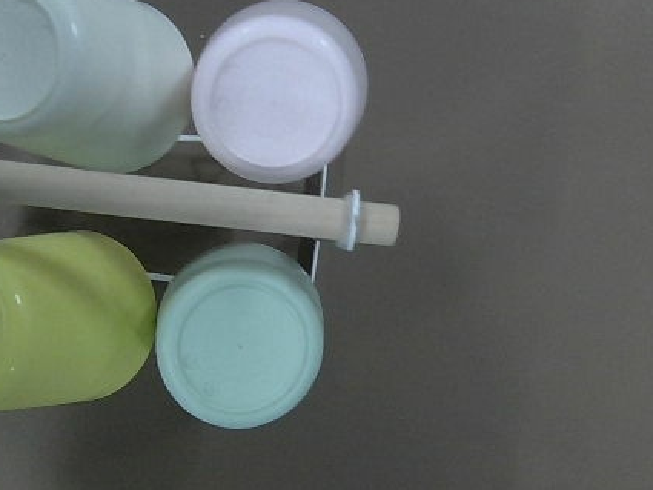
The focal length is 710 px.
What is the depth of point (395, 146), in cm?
40.7
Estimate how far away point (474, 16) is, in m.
0.408
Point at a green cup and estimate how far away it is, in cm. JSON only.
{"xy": [19, 323], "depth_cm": 23.8}
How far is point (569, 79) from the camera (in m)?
0.412
